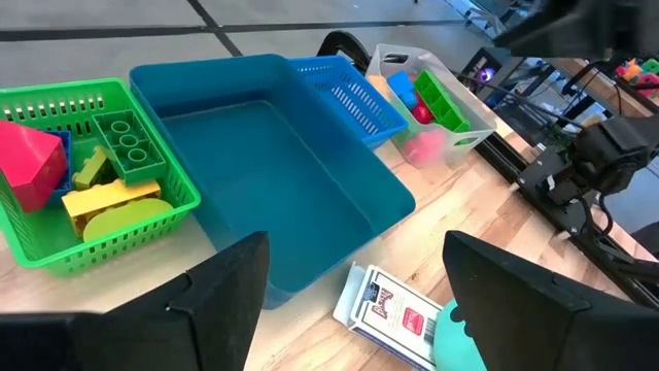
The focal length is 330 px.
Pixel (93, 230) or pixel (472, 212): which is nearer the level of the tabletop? pixel (472, 212)
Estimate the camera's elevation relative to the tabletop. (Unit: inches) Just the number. 11.2
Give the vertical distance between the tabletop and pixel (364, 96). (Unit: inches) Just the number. 1.6
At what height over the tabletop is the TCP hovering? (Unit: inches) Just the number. 7.9
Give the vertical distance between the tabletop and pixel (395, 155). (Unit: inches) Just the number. 0.0
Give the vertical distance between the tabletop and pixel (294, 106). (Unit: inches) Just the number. 1.2
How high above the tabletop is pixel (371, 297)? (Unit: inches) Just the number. 0.8
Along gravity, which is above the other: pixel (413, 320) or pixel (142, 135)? pixel (142, 135)
